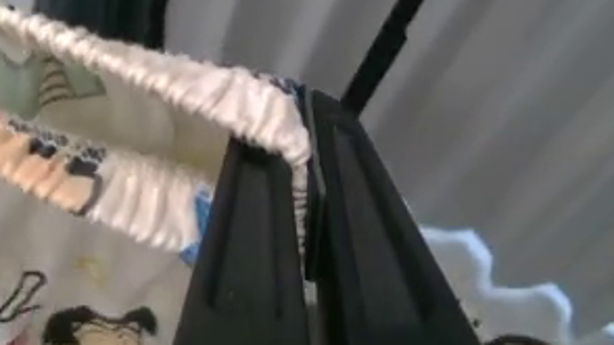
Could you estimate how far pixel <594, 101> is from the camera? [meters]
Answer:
1.25 m
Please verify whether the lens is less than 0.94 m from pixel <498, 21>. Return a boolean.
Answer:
False
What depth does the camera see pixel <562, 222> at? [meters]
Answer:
1.40 m
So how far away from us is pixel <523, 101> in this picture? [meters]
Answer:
1.28 m
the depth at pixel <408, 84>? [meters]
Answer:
1.33 m
